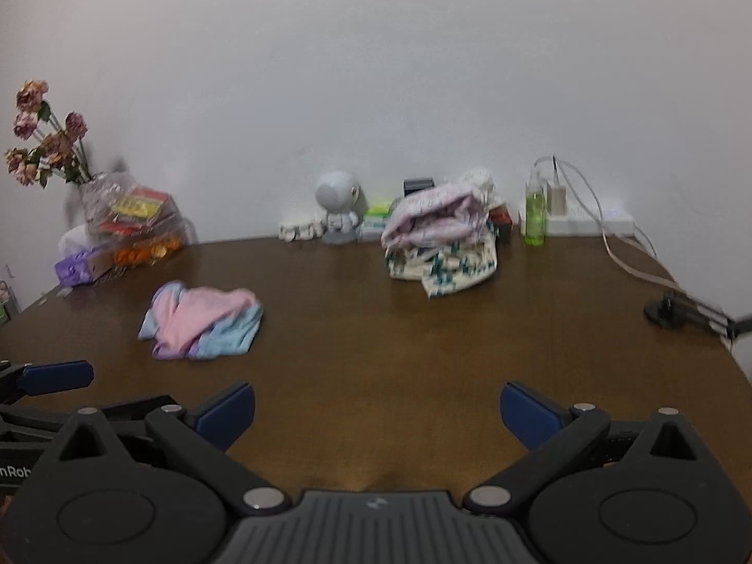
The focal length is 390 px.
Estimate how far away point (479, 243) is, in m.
0.505
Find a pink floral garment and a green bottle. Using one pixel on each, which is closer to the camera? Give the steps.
Pink floral garment: pixel (444, 214), depth ≈ 50.8 cm
Green bottle: pixel (535, 205), depth ≈ 58.5 cm
Compare the depths: 50.8 < 58.5
Answer: pink floral garment
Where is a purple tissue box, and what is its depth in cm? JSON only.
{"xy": [86, 265], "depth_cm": 75.4}
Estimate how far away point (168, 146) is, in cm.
80.7
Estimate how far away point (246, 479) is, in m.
0.061
